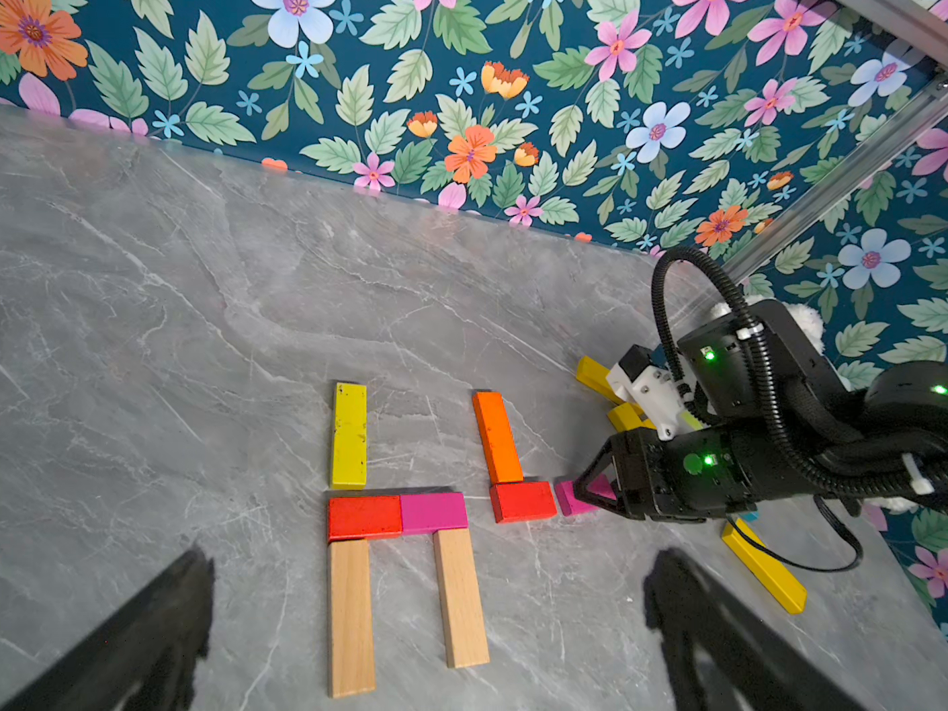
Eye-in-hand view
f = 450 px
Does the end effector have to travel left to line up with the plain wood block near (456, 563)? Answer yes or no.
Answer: no
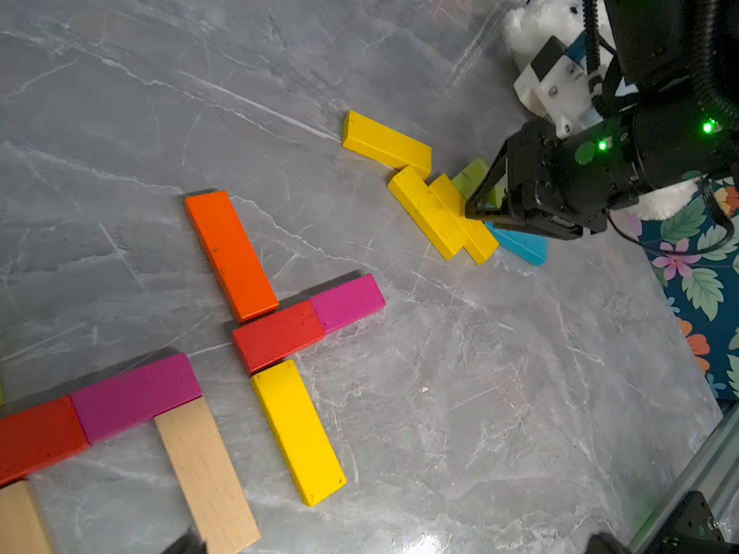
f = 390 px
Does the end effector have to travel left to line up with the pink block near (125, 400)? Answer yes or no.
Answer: yes
